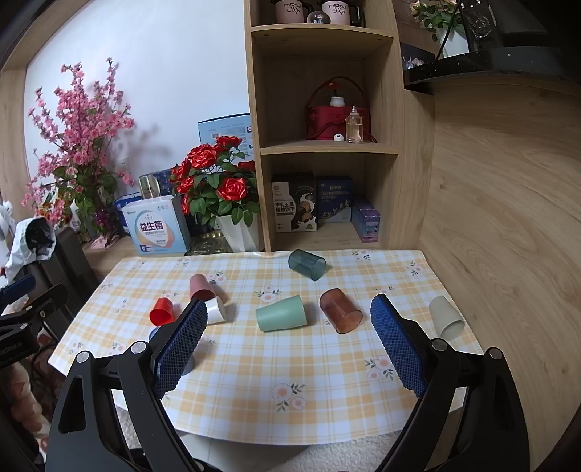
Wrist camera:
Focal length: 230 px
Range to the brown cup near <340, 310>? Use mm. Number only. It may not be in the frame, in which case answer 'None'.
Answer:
458
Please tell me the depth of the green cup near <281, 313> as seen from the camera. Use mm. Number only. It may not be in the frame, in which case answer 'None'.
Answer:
474
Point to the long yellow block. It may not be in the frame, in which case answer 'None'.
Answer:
None
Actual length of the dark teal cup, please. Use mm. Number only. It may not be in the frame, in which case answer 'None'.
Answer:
117
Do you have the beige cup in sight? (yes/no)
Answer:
yes
